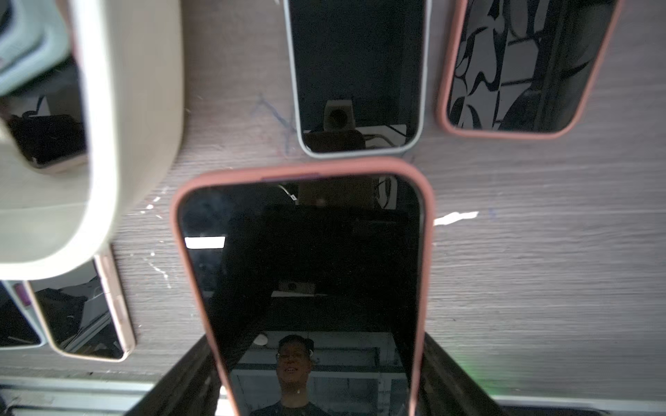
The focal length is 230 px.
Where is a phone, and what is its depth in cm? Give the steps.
Position in the image: (357, 44)
Edges: (291, 79), (426, 79)
Size in pixels = 426 - 291 = 135 px
Real size ≈ 7.2 cm
Depth = focal length · real size / size in pixels = 230 · 7.2 / 135 = 12.3 cm
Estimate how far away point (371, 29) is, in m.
0.118
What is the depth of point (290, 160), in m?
0.148
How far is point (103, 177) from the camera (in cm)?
8.6
